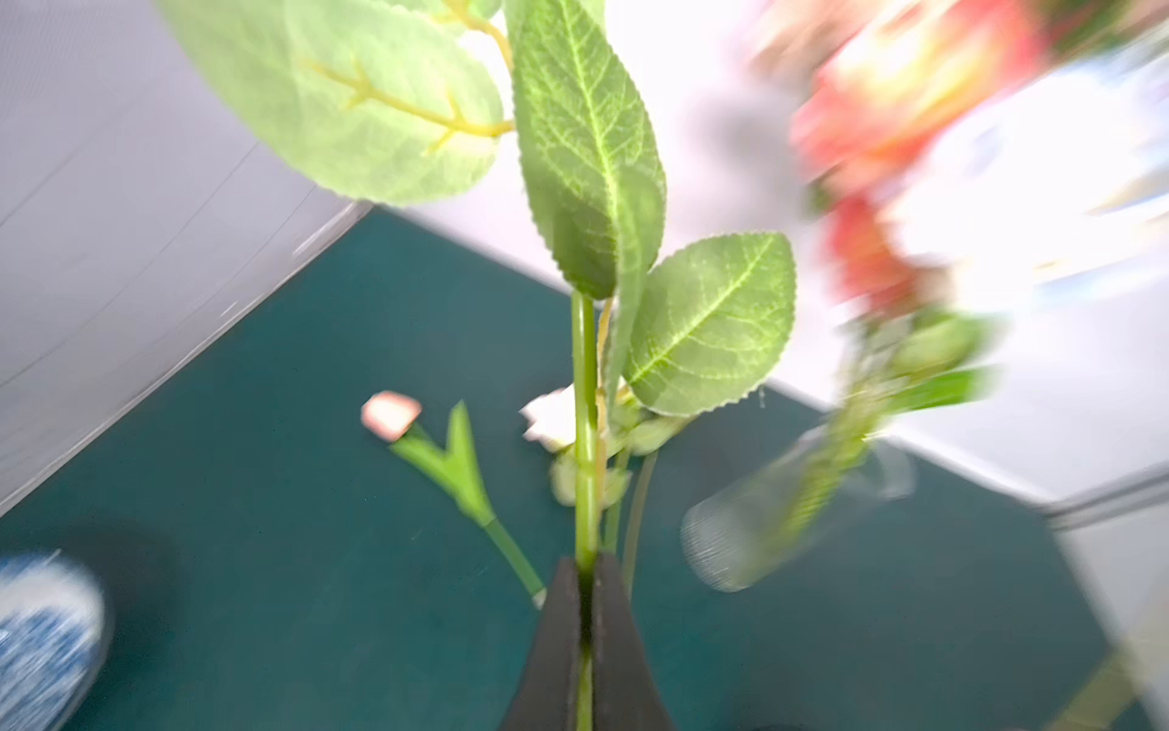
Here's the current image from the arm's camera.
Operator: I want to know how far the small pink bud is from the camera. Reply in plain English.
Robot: Along the camera's viewing axis, the small pink bud is 16.5 inches out.
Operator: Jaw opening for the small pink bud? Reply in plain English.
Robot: For the small pink bud, the width is 2.0 inches.
